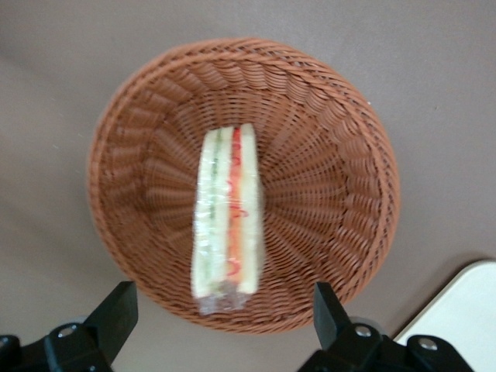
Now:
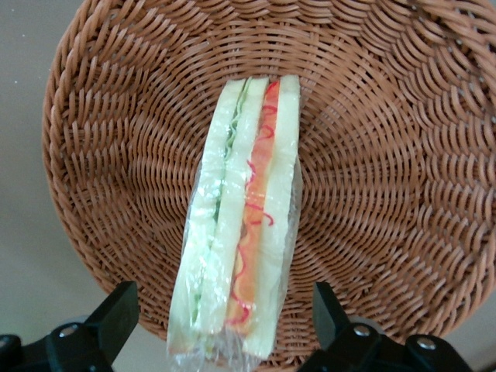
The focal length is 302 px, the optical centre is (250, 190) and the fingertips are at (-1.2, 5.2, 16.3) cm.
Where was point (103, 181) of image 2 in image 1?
[128, 208]
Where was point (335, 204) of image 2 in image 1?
[290, 202]
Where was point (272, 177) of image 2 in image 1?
[243, 188]
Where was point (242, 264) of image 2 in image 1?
[232, 240]
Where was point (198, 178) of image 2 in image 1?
[197, 195]
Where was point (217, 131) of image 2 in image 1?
[205, 164]
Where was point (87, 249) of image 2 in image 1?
[122, 258]
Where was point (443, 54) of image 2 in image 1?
[331, 104]
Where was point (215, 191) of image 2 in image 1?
[209, 201]
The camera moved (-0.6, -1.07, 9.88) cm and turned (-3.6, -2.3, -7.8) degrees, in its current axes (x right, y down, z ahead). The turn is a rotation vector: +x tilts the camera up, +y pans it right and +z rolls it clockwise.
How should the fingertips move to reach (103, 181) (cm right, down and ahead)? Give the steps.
Match in image 1: (128, 208)
Lens distortion: small
Without the rotation = (128, 208) rotated by (3.6, 2.3, 7.8) degrees = (142, 173)
Parallax in x = 142 − 103 = 39 px
Pixels from centre = 142 − 250 = -108 px
Depth = (focal length × move right − pixels from centre × move ahead) / parallax = (302 × (-0.6) − (-108) × 9.88) / 39 = (-181.2 − (-1067.04)) / 39 = 885.84 / 39 = 22.7 cm
Right of the camera = (x − centre x) × depth / focal length = (103 − 250) × 22.7 / 302 = -11.0 cm
Down from the camera = (y − centre y) × depth / focal length = (181 − 190) × 22.7 / 302 = -0.7 cm
From the fingertips = (right, down, depth) − fingertips = (-11.0, -0.7, 22.7) − (-1.2, 5.2, 16.3) = (-9.8, -5.9, 6.4) cm
Between the fingers? no
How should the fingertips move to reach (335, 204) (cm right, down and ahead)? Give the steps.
Match in image 1: (290, 202)
Lens distortion: small
Without the rotation = (290, 202) rotated by (3.6, 2.3, 7.8) degrees = (302, 189)
Parallax in x = 302 − 335 = -33 px
Pixels from centre = 302 − 250 = 52 px
Depth = (focal length × move right − pixels from centre × move ahead) / parallax = (302 × (-0.6) − 52 × 9.88) / (-33) = (-181.2 − 513.76) / (-33) = -694.96 / (-33) = 21.1 cm
Right of the camera = (x − centre x) × depth / focal length = (335 − 250) × 21.1 / 302 = 5.9 cm
Down from the camera = (y − centre y) × depth / focal length = (204 − 190) × 21.1 / 302 = 1.0 cm
From the fingertips = (right, down, depth) − fingertips = (5.9, 1.0, 21.1) − (-1.2, 5.2, 16.3) = (7.1, -4.2, 4.8) cm
Between the fingers? no
